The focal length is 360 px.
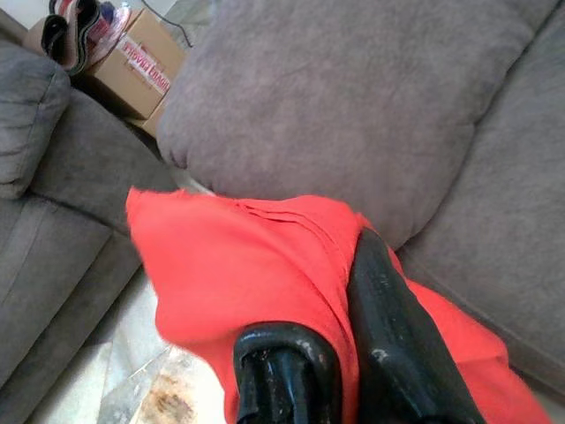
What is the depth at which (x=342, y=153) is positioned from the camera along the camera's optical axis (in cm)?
25.5

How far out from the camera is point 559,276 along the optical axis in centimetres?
25.8

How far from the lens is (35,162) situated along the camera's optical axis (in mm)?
705

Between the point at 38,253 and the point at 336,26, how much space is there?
0.792m

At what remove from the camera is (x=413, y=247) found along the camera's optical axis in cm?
31.4

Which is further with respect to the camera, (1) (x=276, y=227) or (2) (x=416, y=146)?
(2) (x=416, y=146)

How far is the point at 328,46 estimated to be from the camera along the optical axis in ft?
0.871

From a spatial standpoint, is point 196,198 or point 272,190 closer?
point 196,198

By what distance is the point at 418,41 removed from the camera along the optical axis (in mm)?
266

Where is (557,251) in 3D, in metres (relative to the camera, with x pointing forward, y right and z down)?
(0.258, 0.203, 0.031)

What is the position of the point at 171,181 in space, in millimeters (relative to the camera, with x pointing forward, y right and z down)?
(934, -284, -70)

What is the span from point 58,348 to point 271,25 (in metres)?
0.989

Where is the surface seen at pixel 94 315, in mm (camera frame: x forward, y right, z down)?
(950, -497, 286)

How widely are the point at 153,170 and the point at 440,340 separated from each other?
0.904 meters

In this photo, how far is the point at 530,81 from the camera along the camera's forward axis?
30.6 cm

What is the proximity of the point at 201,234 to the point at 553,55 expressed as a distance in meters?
0.363

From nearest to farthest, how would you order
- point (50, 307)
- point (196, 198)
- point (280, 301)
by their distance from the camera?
point (280, 301), point (196, 198), point (50, 307)

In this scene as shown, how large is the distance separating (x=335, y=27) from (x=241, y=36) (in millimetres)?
79

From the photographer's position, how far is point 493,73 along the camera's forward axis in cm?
29.1

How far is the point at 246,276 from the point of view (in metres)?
0.069

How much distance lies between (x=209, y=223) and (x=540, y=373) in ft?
1.060

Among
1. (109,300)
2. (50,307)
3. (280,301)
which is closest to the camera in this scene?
(280,301)

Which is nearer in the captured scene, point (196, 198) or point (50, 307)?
point (196, 198)
